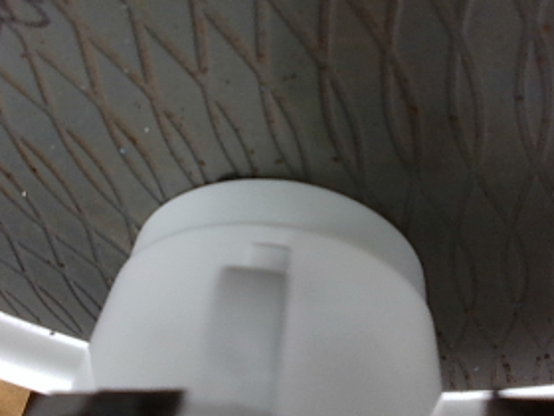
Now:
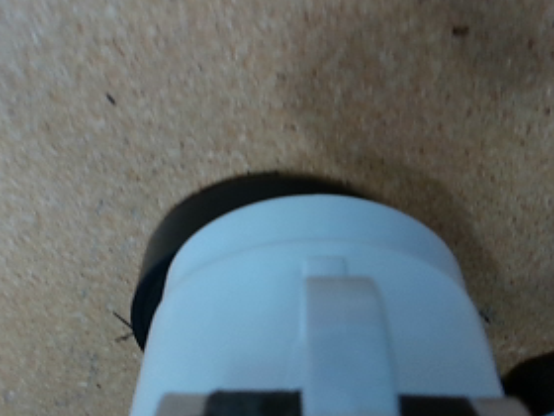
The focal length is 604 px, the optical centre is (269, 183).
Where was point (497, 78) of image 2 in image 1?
hidden
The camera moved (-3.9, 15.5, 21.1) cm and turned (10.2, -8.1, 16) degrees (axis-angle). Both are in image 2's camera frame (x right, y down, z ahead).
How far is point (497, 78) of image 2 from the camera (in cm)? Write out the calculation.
Match in image 1: hidden, so can't triangulate
Depth: about 20.6 cm
